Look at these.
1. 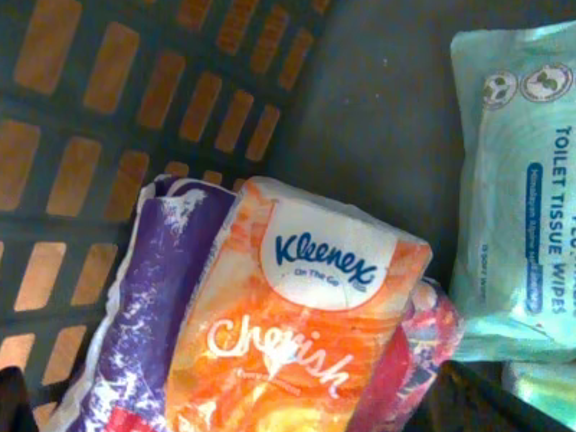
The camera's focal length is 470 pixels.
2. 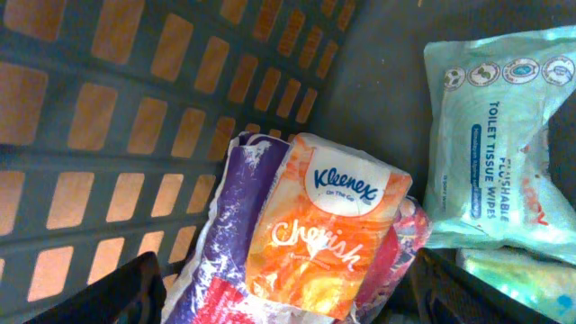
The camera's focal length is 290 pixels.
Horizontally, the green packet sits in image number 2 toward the right.
